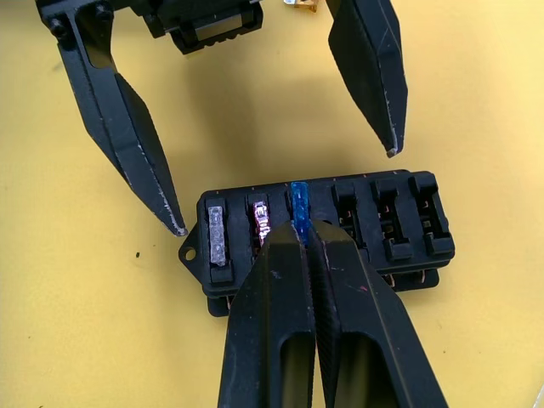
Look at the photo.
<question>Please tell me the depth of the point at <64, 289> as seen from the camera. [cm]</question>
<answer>Close to 13.5 cm.</answer>
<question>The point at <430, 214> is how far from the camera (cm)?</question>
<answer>Roughly 12.6 cm.</answer>
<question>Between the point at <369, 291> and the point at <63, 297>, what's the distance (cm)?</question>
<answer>The distance is about 12.6 cm.</answer>
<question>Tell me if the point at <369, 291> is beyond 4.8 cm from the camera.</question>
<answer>yes</answer>
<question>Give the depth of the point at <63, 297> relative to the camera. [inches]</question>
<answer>Somewhere near 5.3 in.</answer>
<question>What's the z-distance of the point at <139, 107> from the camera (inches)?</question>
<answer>Maybe 4.1 in.</answer>
